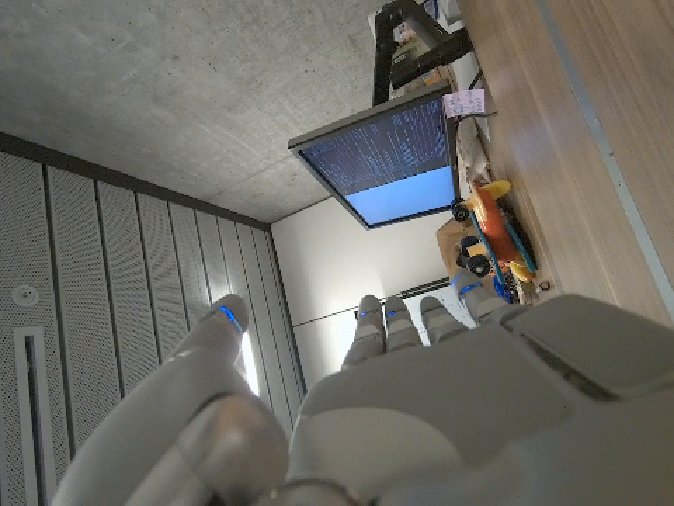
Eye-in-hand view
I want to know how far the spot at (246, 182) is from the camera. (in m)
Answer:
2.040 metres
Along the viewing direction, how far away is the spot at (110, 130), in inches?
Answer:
52.8 inches
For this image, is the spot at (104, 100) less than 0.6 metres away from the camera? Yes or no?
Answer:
no
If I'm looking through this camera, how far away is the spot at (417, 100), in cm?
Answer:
65.4 centimetres
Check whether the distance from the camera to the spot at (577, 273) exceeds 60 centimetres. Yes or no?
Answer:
no
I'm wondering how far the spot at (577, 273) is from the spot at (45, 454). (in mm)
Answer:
1556 millimetres
